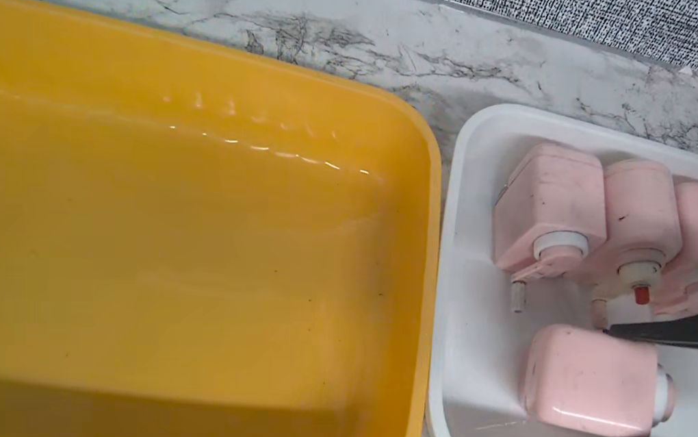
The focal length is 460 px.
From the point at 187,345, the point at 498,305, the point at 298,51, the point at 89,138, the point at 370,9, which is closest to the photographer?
the point at 187,345

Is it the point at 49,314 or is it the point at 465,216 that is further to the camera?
the point at 465,216

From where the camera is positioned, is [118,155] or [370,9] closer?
[118,155]

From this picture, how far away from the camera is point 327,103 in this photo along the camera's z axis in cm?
32.7

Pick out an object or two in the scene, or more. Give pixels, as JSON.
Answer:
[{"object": "white plastic box", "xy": [460, 239]}]

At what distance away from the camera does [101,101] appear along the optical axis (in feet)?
1.167

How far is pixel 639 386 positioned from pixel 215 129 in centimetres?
32.2

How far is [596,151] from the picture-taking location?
316 mm

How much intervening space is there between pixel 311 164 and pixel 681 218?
266 millimetres

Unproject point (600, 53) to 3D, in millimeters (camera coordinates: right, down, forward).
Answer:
(263, -161, 461)

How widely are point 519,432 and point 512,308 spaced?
8.1cm

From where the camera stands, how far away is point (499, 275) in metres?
0.334

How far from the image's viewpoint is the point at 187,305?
30.6 centimetres

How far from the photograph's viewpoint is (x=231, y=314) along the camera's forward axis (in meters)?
0.307

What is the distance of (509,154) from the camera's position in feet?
1.129

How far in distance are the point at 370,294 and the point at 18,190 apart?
0.233 metres

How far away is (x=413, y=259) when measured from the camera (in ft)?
0.921

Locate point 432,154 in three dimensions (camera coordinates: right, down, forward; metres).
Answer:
(0.055, -0.037, 0.294)
